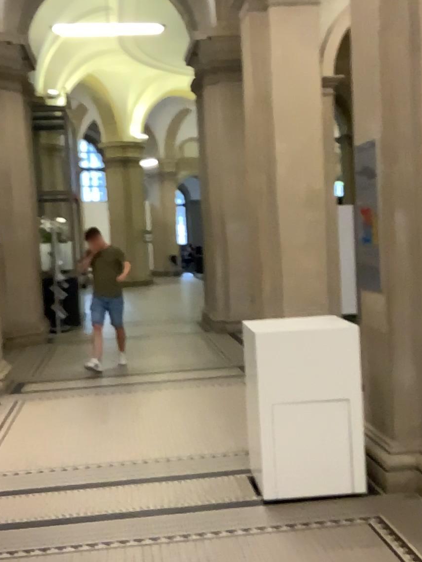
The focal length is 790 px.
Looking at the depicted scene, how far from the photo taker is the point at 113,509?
4480 mm

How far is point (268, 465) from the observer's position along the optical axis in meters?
4.52

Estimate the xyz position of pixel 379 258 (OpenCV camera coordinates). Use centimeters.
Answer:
(101, -13, 475)

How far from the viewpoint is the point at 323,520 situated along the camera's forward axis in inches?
166

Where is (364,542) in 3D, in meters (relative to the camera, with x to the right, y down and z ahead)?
(0.75, 1.29, 3.89)

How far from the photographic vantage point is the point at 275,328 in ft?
14.8

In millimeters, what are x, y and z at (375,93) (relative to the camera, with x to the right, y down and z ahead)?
(1005, -1149, 4851)

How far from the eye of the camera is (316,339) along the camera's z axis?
4.50m

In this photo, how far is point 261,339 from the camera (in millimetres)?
4502

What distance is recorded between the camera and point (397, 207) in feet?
15.2

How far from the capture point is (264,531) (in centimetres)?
411

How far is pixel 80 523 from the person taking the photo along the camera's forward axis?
14.1 ft
